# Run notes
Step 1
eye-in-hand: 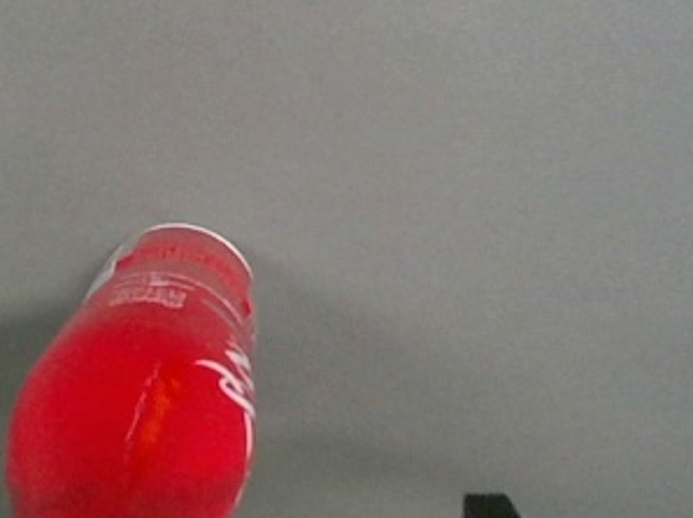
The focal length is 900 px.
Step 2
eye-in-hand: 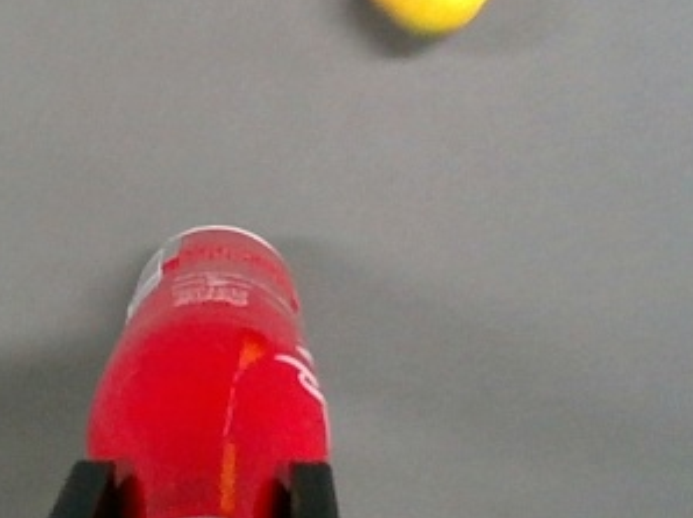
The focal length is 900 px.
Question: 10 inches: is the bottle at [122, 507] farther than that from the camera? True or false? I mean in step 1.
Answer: false

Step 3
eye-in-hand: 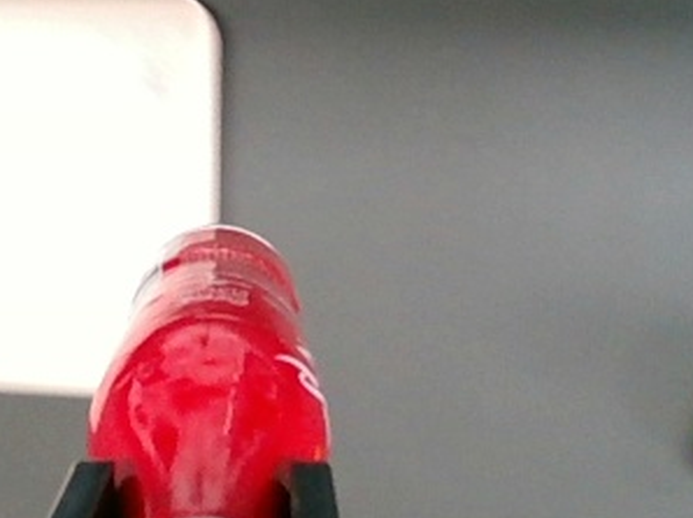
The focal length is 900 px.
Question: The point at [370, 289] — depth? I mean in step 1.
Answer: 11.7 inches

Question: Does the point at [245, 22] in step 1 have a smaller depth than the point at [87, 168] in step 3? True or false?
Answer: true

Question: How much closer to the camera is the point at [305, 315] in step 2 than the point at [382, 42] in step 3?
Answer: 9.3 inches

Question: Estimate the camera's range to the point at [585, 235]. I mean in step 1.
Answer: 11.9 inches

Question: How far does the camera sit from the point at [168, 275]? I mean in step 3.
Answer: 8.3 inches

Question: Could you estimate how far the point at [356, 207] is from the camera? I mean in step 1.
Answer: 11.5 inches

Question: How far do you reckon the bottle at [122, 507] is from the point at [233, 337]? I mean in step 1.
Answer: 2.4 inches

